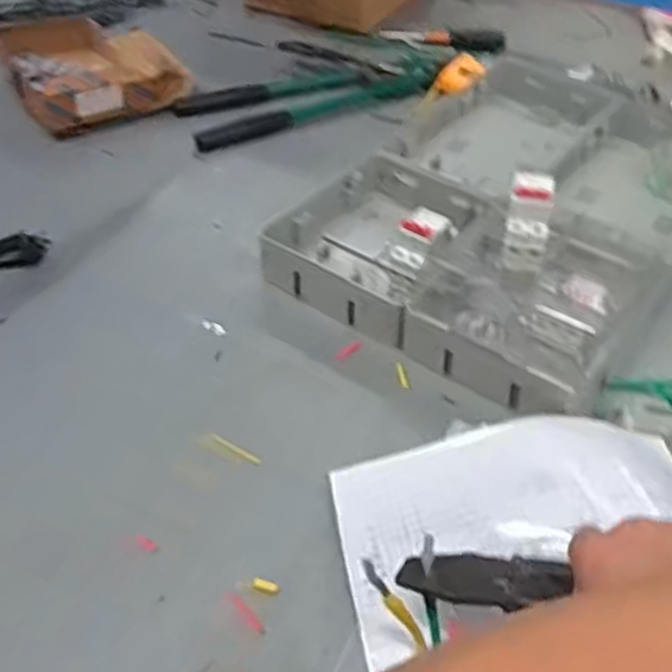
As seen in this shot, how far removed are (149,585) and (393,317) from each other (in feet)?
1.01

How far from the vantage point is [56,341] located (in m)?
0.79

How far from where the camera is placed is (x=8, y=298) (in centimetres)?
83.0

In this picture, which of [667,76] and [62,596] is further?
[667,76]

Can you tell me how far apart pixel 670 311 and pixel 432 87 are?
0.49 metres

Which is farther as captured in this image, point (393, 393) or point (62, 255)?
point (62, 255)

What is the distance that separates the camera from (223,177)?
0.99m

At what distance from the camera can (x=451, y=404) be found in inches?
29.00

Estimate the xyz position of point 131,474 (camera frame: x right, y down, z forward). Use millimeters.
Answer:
(-159, 106, 690)

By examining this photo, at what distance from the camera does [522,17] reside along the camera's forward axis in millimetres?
1331

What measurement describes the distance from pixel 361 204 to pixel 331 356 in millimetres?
222

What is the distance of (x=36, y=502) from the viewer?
0.67 meters

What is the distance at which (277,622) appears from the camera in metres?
0.61

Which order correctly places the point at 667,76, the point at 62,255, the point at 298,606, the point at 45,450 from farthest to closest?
the point at 667,76 > the point at 62,255 > the point at 45,450 > the point at 298,606

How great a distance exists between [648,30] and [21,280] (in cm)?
101.5

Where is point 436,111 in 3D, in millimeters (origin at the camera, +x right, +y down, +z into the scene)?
(132, -295, 1048)

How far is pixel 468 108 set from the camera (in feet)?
3.47

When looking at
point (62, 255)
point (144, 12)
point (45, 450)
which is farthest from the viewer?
point (144, 12)

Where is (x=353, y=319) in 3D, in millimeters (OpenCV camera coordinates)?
(18, -18, 799)

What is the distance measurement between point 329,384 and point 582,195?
15.12 inches

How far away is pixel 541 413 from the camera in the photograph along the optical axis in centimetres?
67.8

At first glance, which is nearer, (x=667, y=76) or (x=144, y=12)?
(x=667, y=76)
